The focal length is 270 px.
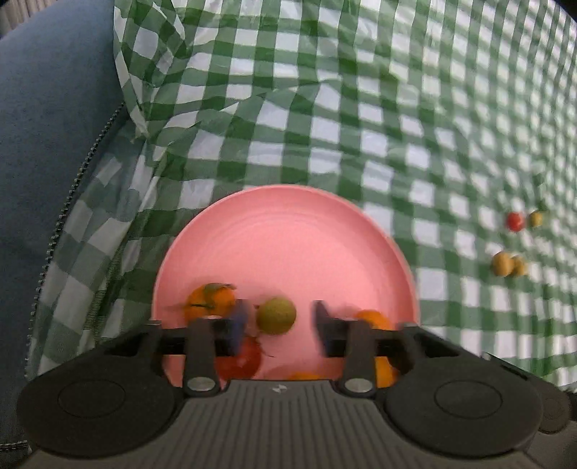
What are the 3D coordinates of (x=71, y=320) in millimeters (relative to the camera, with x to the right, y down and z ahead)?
(-138, 53, 131)

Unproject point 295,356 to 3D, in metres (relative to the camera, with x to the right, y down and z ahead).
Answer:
(0.011, 0.085, 0.182)

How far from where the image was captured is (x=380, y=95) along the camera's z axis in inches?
12.87

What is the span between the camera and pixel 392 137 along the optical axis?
302 mm

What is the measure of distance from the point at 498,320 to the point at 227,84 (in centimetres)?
43.3

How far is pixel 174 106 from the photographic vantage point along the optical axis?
265 mm

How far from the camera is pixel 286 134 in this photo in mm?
273

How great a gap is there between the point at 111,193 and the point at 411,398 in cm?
23.3

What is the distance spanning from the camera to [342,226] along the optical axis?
22.1 cm

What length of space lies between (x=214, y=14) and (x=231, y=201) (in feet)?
1.017

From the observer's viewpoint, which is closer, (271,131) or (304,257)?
(304,257)

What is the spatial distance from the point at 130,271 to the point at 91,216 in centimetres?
5.5

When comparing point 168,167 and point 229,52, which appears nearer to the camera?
point 168,167

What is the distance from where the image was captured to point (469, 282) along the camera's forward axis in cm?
23.8

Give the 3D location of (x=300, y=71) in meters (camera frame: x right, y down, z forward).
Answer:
(0.028, -0.235, 0.320)

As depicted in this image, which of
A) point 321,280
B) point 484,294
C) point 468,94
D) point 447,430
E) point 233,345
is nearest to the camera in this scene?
point 447,430

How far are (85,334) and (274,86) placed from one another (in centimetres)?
33.2

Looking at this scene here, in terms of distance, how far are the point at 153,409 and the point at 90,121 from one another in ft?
0.784

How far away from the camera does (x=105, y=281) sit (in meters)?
0.160

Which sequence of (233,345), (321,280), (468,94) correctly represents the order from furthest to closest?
(468,94) > (321,280) > (233,345)

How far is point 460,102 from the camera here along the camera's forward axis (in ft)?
1.088

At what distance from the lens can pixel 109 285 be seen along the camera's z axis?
166 millimetres

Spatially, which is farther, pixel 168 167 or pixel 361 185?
pixel 361 185
